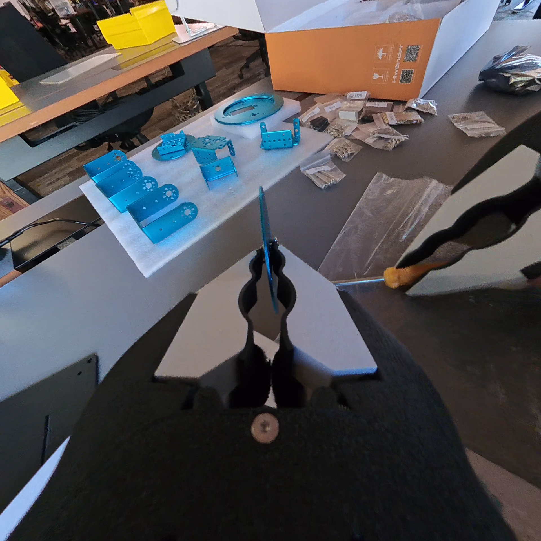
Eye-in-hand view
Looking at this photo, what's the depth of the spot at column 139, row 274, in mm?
Maybe 249mm.
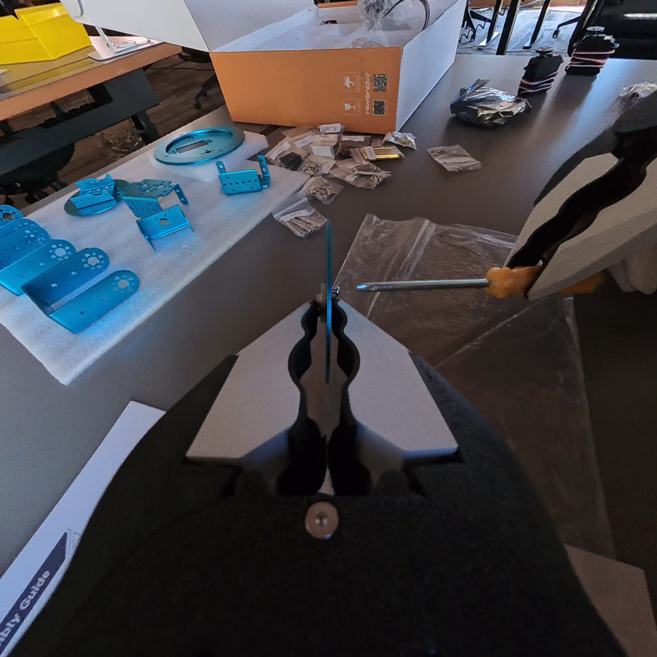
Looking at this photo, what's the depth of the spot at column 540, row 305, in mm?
Maybe 201mm.
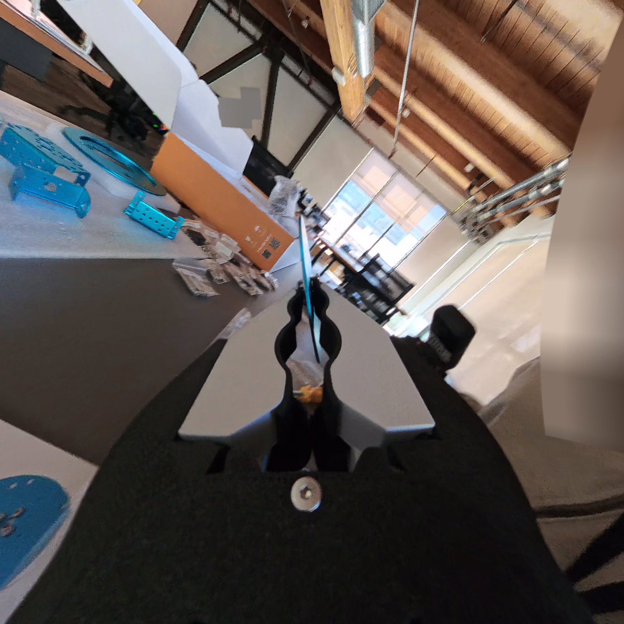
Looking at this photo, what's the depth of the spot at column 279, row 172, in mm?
Maybe 2214mm.
